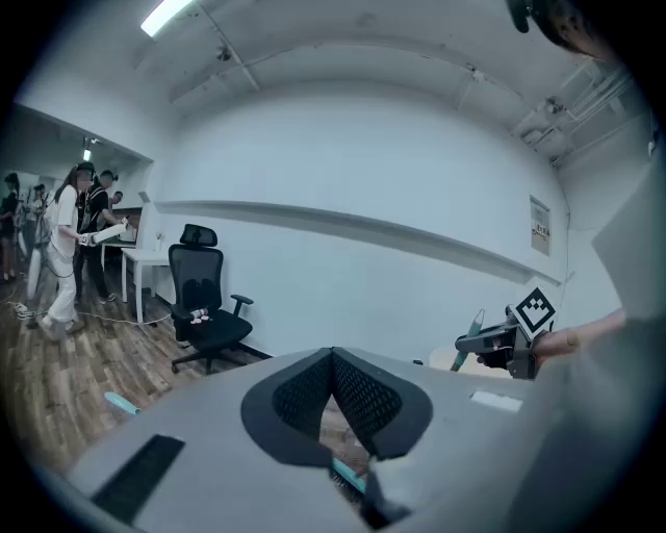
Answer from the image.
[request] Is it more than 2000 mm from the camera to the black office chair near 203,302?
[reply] No.
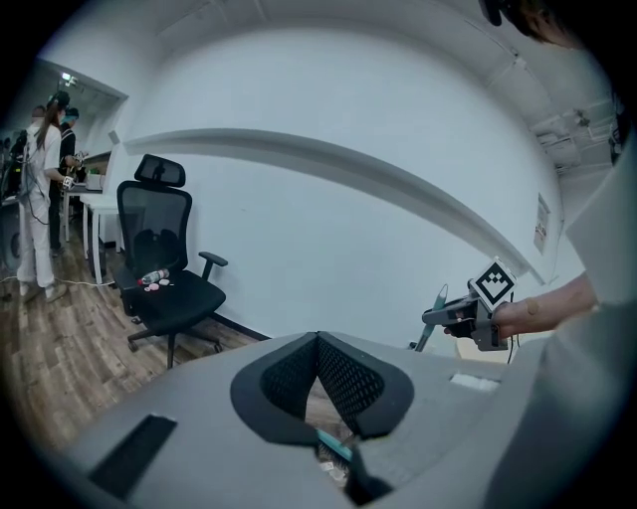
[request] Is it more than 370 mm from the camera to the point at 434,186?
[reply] Yes.
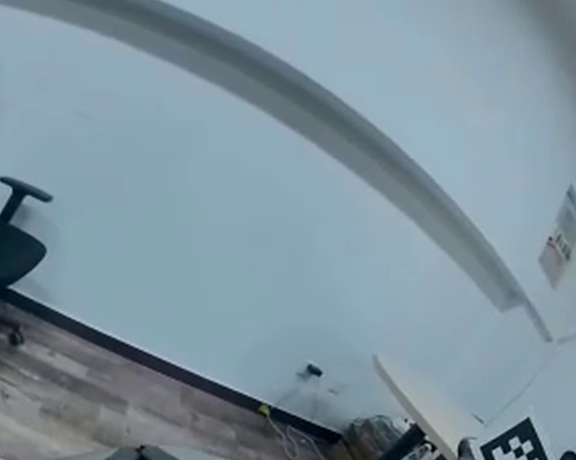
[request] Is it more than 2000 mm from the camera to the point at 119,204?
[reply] No.
